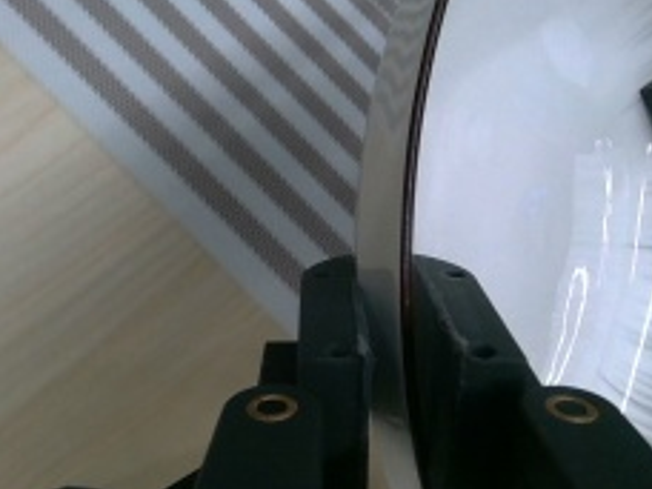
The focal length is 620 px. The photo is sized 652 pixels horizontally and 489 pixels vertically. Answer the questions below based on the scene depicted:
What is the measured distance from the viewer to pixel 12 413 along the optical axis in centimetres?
19.9

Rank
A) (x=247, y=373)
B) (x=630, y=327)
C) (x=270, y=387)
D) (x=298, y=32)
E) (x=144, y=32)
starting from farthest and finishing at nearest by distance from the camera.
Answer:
1. (x=298, y=32)
2. (x=144, y=32)
3. (x=247, y=373)
4. (x=630, y=327)
5. (x=270, y=387)

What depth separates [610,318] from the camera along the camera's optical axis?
200 millimetres

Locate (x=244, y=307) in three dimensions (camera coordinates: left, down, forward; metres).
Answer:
(0.032, 0.025, 0.241)

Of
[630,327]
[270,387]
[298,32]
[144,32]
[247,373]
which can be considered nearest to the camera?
[270,387]

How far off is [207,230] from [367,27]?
142 mm

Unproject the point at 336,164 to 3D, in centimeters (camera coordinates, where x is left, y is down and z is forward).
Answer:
(-0.5, -3.6, 27.9)

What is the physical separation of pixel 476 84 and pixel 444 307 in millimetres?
86

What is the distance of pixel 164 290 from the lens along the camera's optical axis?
23.2cm

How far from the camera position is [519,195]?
179 mm

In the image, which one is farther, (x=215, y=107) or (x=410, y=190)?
(x=215, y=107)

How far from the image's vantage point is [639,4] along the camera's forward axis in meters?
0.181

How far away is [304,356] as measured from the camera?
0.078 metres

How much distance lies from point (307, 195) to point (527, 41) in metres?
0.124

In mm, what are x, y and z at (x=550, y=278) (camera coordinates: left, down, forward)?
(-69, 11, 191)

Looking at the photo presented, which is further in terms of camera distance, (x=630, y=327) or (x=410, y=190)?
(x=630, y=327)

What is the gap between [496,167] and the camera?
0.558ft

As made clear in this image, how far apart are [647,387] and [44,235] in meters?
0.212

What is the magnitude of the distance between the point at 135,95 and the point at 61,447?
0.454 ft

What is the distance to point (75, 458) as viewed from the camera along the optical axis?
0.201 metres

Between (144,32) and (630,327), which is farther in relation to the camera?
(144,32)

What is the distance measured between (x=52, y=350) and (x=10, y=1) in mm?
142

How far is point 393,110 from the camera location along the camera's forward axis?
94 millimetres
